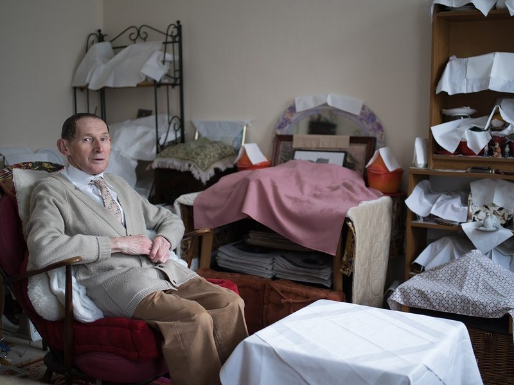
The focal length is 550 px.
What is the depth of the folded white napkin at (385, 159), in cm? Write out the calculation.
Edge pixels: (365, 166), (400, 166)
Real span ≈ 22.3 cm
Apparent span = 400 - 365 = 35 px
Depth = focal length × real span / apparent span = 550 × 22.3 / 35 = 350.4 cm
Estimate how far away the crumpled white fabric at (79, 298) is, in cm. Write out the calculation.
Edge pixels: (54, 269), (91, 322)
Real span ≈ 26.5 cm
Apparent span = √((91 - 54)² + (322 - 269)²) = 65 px
Depth = focal length × real span / apparent span = 550 × 26.5 / 65 = 224.2 cm
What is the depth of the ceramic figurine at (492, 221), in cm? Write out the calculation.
Edge pixels: (482, 223), (500, 223)
Real span ≈ 9.5 cm
Apparent span = 500 - 482 = 18 px
Depth = focal length × real span / apparent span = 550 × 9.5 / 18 = 290.3 cm
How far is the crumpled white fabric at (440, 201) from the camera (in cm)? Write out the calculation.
Edge pixels: (406, 199), (466, 218)
Real span ≈ 37.7 cm
Apparent span = √((466 - 406)² + (218 - 199)²) = 63 px
Depth = focal length × real span / apparent span = 550 × 37.7 / 63 = 329.1 cm
